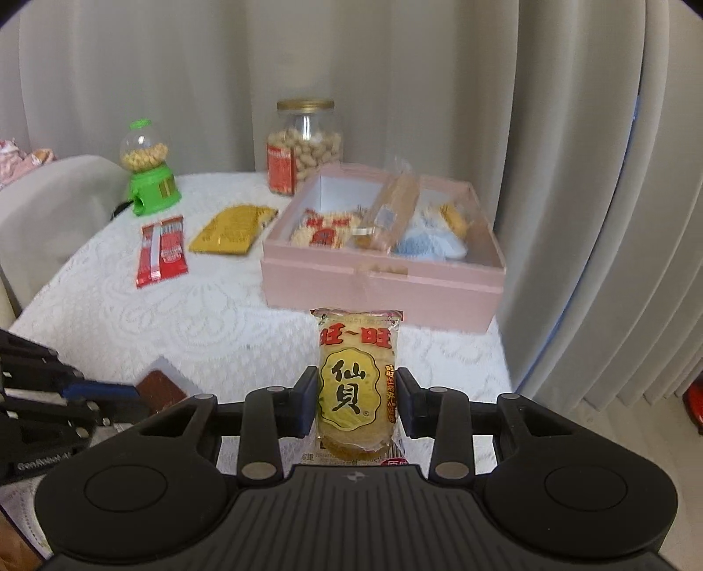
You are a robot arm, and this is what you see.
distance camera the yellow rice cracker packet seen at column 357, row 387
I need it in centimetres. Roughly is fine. About 12 cm
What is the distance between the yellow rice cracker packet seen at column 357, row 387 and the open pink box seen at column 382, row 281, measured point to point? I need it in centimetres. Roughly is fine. About 14 cm
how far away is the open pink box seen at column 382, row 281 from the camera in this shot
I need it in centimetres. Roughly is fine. About 25 cm
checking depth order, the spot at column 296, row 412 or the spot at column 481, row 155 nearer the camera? The spot at column 296, row 412
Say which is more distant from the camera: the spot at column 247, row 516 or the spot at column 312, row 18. The spot at column 312, row 18
